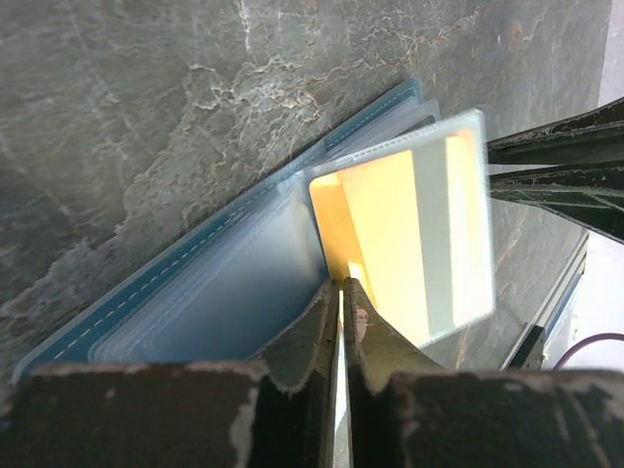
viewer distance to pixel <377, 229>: 14.2 centimeters
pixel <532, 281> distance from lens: 37.4 centimeters
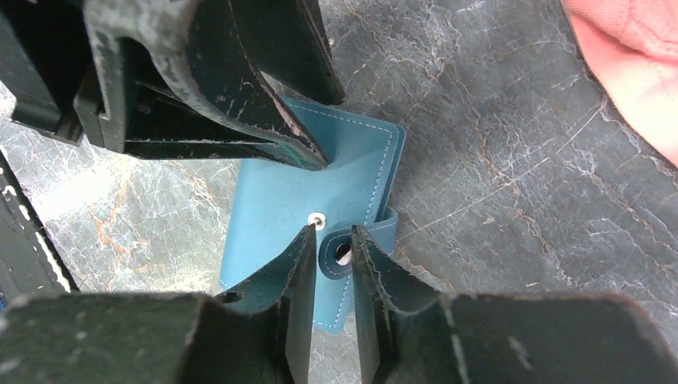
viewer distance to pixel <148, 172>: 20.6 centimeters
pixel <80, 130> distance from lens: 10.4 centimeters
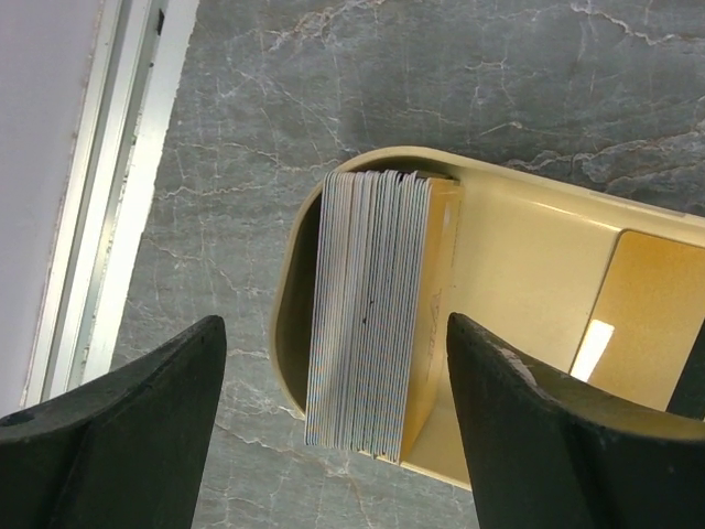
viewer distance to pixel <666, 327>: 17.2 centimeters
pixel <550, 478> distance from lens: 7.7 centimeters
